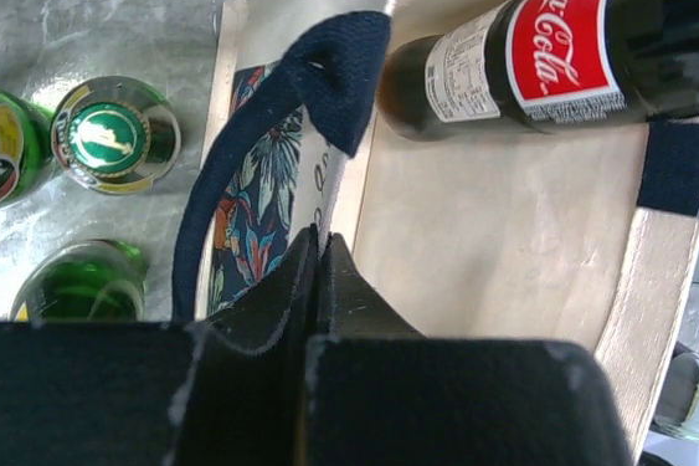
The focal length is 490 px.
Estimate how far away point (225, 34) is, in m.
0.361
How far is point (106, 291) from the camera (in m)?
0.257
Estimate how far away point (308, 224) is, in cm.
14.7
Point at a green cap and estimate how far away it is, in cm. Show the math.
Location: (109, 132)
Endpoints: (109, 102), (109, 177)
Size in the image = 177 − 102 = 75 px
Physical size ≈ 2.6 cm
Depth = focal length × physical size / size in the image = 490 × 2.6 / 75 = 17.0 cm
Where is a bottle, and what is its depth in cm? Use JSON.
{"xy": [631, 39], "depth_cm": 16.5}
